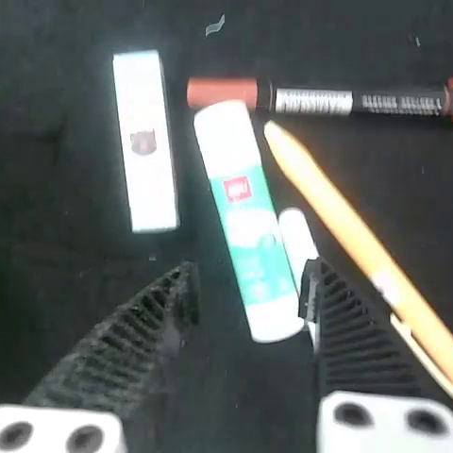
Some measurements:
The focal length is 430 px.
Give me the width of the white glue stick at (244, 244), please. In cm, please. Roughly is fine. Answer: It measures about 2 centimetres.
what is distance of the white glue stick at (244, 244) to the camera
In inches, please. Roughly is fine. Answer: 6 inches, roughly.
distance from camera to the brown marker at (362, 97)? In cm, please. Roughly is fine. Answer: That's 17 centimetres.
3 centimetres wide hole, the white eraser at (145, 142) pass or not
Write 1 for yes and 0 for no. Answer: 1
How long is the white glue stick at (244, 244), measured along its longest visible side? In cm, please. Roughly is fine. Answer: My estimate is 9 centimetres.
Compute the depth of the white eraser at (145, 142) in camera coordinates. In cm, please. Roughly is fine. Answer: 15 centimetres or so.
